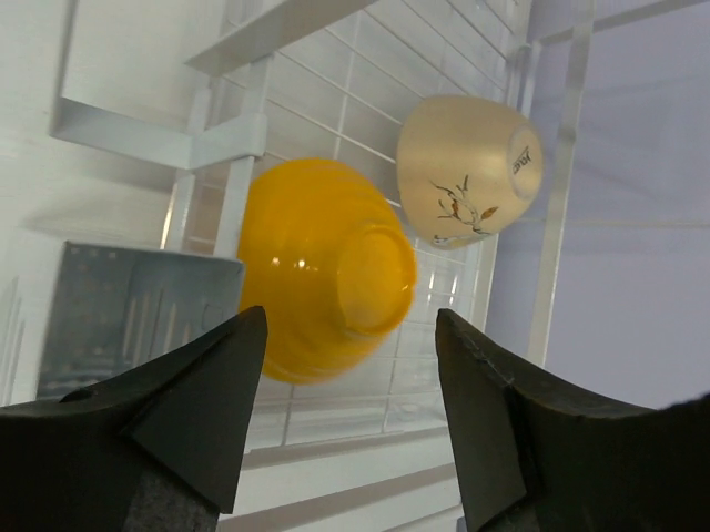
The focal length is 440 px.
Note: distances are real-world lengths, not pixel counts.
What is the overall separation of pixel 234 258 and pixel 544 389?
0.323ft

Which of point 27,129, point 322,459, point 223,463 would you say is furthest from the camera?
point 322,459

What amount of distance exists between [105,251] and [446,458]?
1.083 feet

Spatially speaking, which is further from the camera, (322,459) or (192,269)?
(322,459)

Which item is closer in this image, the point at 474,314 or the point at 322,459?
the point at 322,459

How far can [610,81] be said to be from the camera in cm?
45.1

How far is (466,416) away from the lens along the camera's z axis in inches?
4.08

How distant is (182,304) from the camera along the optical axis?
0.423ft

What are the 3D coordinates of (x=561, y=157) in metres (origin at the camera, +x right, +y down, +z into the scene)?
(0.158, -0.085, 0.347)

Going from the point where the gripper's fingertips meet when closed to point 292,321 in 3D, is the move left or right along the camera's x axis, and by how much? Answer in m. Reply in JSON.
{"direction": "left", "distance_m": 0.028}

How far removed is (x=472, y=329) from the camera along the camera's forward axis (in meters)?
0.12

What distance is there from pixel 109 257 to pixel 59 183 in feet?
0.40

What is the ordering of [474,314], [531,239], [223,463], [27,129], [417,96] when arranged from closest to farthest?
[223,463]
[27,129]
[417,96]
[474,314]
[531,239]

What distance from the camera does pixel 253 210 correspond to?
0.20 meters

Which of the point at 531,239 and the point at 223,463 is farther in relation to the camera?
the point at 531,239

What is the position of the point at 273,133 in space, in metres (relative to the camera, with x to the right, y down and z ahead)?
(-0.057, -0.083, 0.277)

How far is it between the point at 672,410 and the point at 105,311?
0.12 metres

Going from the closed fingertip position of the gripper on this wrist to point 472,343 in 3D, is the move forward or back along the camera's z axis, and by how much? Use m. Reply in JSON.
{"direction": "back", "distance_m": 0.042}

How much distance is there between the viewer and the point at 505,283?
1.676 ft

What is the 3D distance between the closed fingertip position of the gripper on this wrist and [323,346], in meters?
0.07

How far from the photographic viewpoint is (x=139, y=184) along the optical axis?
0.23m

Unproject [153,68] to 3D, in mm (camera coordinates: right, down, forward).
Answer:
(-109, -101, 224)

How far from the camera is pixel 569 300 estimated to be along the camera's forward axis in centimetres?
45.8

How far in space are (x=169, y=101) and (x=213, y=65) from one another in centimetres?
8.0

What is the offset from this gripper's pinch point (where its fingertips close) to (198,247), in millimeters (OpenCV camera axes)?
(-88, -28, 96)

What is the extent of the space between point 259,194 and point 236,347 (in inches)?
4.19

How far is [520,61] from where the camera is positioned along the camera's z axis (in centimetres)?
40.4
